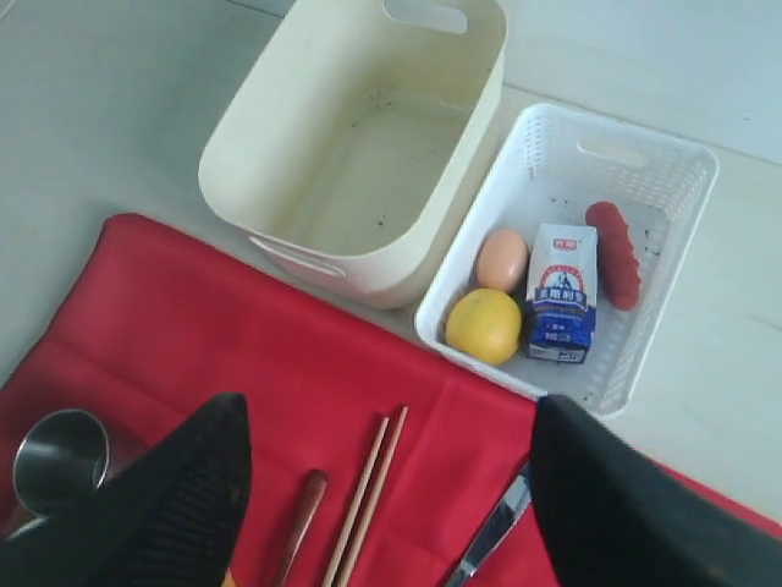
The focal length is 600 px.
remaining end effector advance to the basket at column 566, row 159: 41.0 cm
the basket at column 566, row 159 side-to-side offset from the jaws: Right 15.4 cm
